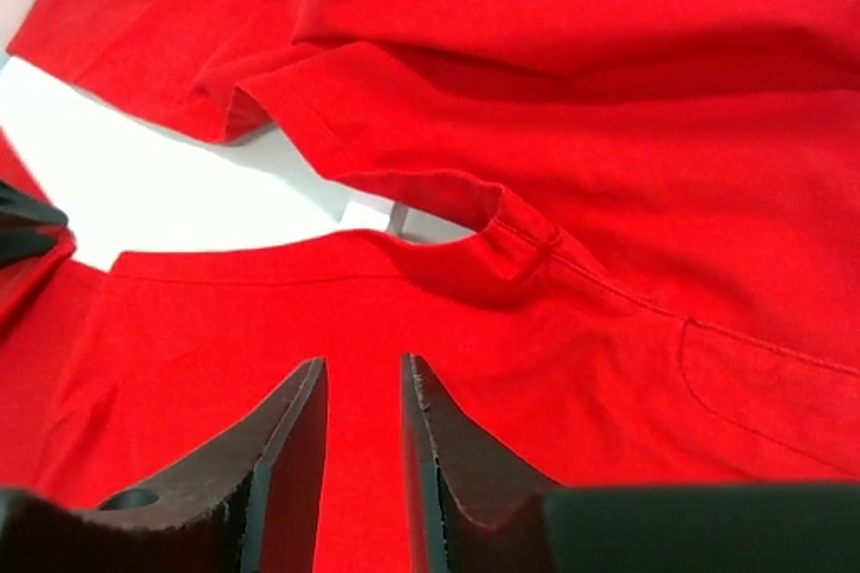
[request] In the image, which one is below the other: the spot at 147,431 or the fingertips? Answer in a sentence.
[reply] In the image, the spot at 147,431 is below the fingertips.
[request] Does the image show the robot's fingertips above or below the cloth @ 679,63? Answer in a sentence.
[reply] The robot's fingertips appear below the cloth @ 679,63 in the image.
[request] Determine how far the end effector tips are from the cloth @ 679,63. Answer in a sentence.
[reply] I'd put it at 0.272 metres.
